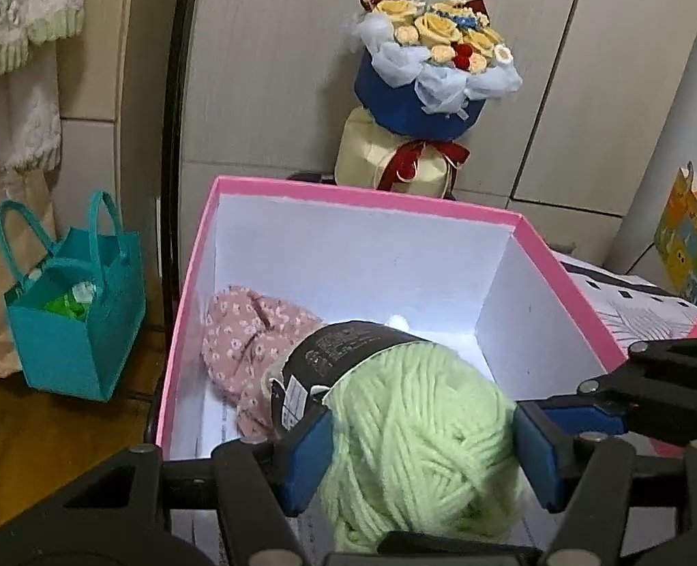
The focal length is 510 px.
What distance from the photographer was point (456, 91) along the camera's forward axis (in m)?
0.653

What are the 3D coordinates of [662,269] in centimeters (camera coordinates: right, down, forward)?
(69.4, -3.6, 98.0)

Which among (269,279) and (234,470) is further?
(269,279)

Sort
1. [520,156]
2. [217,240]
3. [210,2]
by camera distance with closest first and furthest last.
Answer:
[217,240]
[210,2]
[520,156]

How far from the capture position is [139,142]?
111.0 cm

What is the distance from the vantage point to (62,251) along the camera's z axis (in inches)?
36.50

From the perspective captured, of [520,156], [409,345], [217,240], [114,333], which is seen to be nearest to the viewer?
[409,345]

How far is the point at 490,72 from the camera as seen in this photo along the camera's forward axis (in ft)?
2.207

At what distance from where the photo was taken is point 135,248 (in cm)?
96.3

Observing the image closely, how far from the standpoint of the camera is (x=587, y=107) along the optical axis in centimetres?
98.3

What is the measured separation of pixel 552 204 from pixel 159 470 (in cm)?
118.2

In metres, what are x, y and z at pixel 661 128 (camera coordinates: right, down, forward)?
(0.744, -0.385, 1.022)

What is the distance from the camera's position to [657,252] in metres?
1.016

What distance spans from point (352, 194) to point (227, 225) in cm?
8.2

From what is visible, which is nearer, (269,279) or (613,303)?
(269,279)

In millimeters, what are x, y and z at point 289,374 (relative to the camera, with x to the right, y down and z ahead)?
(-22, 33, 185)

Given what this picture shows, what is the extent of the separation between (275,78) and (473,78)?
39.7cm

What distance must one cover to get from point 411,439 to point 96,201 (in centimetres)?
81.7

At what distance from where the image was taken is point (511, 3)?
2.762 ft

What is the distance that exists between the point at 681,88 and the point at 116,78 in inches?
51.43

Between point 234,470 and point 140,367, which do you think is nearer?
point 234,470

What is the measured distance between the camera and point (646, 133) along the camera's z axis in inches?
40.61

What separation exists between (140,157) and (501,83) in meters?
0.850
